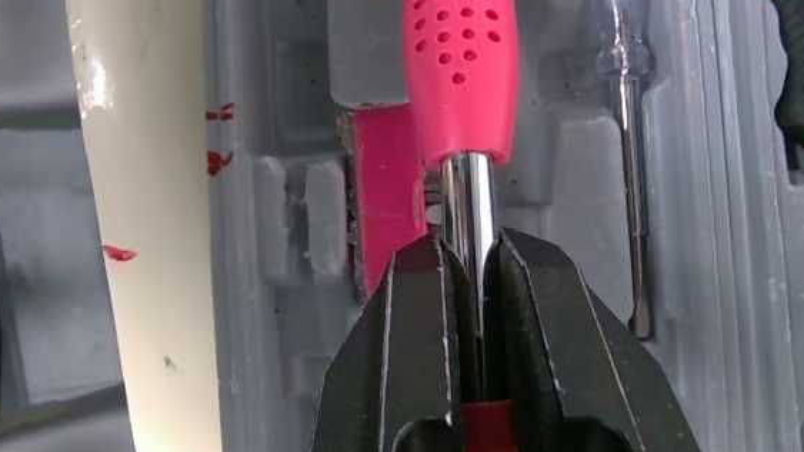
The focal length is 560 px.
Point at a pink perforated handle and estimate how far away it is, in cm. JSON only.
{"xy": [460, 6], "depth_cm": 9.7}
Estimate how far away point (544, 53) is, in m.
0.12
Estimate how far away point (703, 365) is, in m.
0.12
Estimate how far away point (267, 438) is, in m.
0.13
